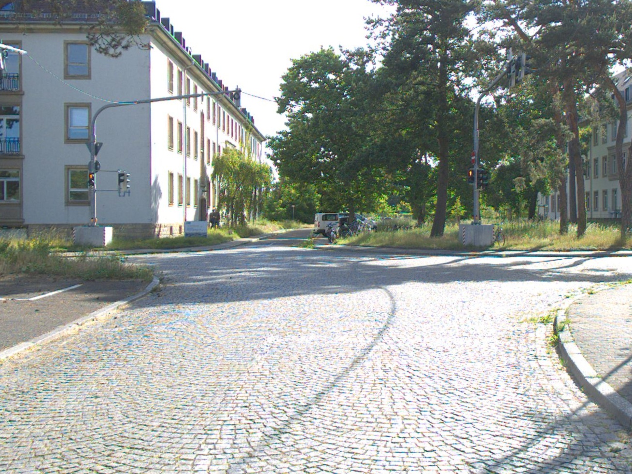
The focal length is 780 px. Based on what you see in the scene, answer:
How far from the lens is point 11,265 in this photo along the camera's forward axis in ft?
65.4

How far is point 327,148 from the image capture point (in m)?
52.2

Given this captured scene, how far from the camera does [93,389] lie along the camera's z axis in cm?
729

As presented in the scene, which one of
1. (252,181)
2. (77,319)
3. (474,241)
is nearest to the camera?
(77,319)

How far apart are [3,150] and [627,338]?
4647cm

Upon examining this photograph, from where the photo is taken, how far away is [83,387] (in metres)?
7.41

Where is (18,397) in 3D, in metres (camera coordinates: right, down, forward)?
(-2.62, 1.35, 7.16)

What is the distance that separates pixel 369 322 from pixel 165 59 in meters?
41.9

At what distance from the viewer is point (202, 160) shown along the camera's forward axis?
63918 mm

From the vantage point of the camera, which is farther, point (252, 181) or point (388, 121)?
point (252, 181)

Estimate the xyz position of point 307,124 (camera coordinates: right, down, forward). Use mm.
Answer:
(-530, -7188, 52429)

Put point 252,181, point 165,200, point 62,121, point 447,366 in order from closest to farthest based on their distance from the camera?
point 447,366 → point 62,121 → point 165,200 → point 252,181

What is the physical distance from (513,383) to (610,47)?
2660cm

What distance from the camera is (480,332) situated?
34.5 feet

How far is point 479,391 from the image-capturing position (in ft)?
23.1

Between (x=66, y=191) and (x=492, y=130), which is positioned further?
(x=66, y=191)

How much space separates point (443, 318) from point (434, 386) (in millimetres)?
4713

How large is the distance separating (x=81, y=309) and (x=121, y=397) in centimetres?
710

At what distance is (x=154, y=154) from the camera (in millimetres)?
46950

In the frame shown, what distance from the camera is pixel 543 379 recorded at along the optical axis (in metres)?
7.66

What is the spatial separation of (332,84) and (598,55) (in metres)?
26.0

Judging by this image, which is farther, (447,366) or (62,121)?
(62,121)

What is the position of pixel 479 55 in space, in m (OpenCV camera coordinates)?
(7.53, -8.01, 35.38)
